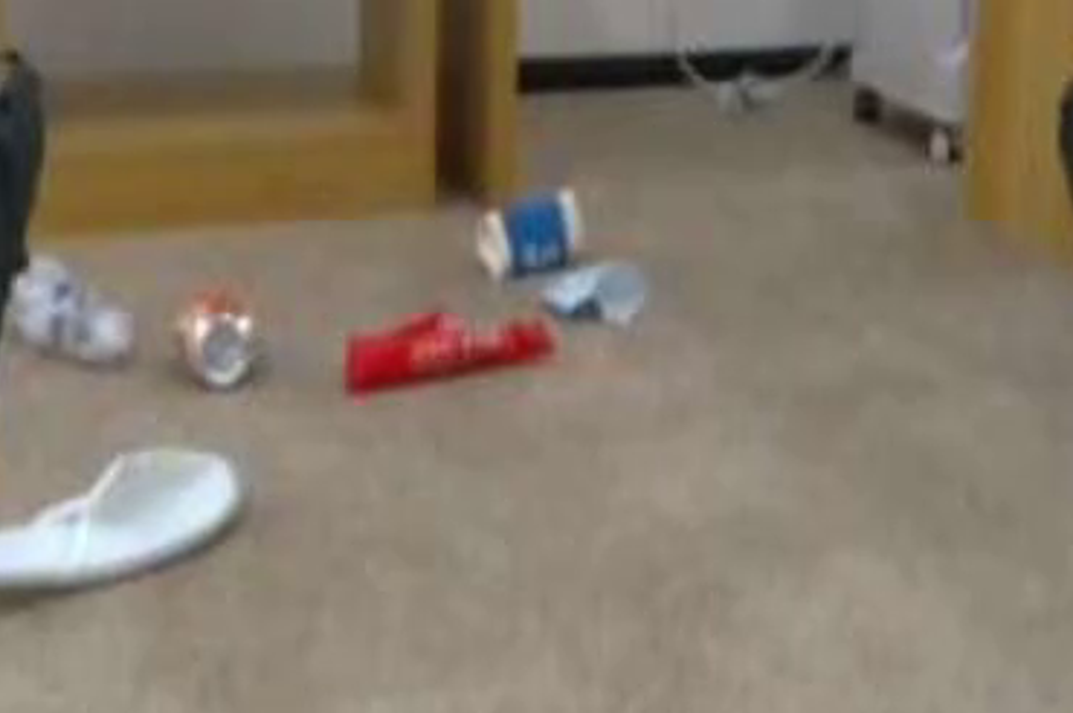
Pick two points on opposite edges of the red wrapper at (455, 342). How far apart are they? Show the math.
Physical size ≈ 21.8 cm
Edge pixels: (345, 363), (550, 325)
Size in pixels = √((550 - 345)² + (363 - 325)²) = 208 px
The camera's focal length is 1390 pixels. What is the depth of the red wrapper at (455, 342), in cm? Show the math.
Distance = focal length × physical size / size in pixels = 1390 × 21.8 / 208 = 145.7 cm
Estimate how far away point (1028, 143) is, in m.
1.830
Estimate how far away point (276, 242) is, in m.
1.752
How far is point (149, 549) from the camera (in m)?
1.064
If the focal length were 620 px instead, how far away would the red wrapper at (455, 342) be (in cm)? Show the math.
Distance = focal length × physical size / size in pixels = 620 × 21.8 / 208 = 65.0 cm
